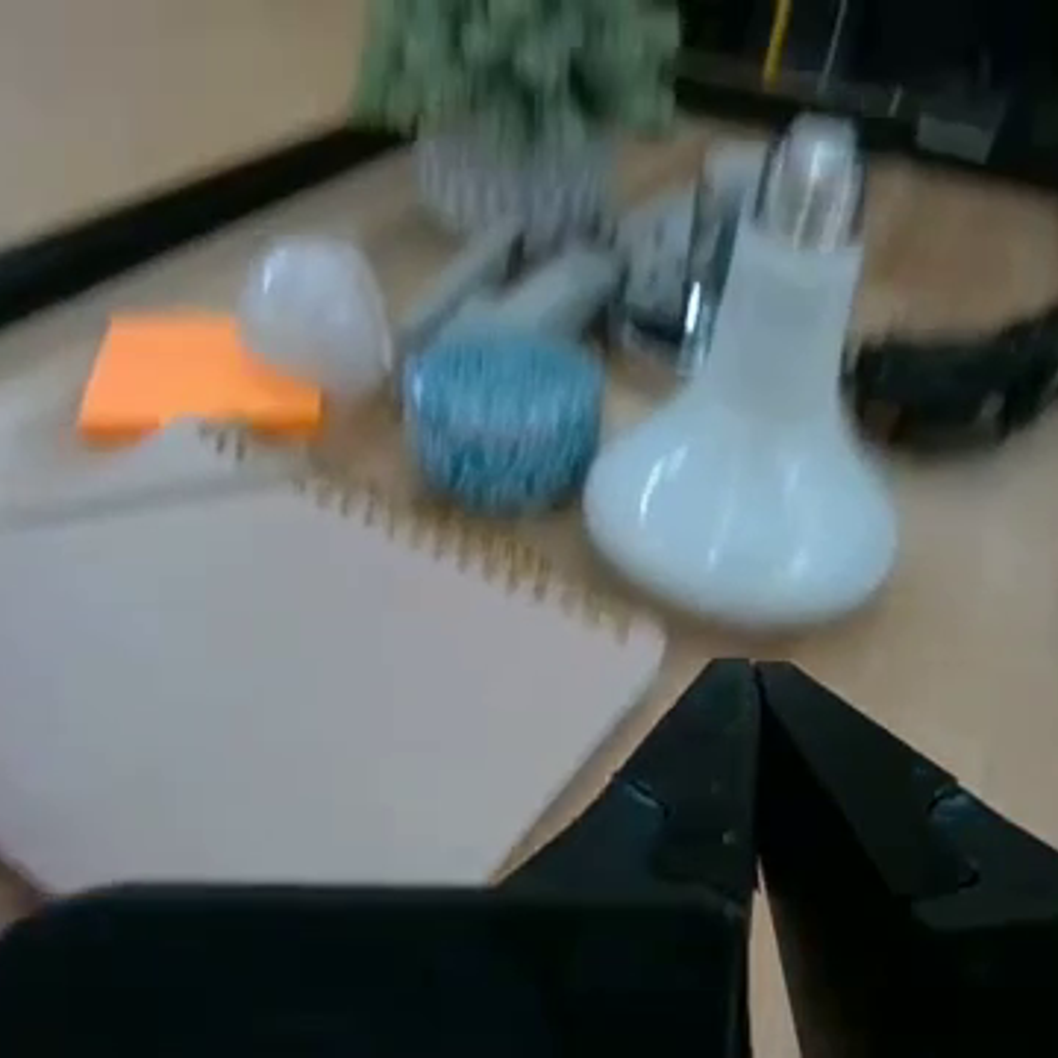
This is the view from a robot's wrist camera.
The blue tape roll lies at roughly 0.277 m from the camera.
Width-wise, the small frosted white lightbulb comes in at 0.053 m.
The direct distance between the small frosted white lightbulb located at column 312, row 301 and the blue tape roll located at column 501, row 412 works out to 0.083 m.
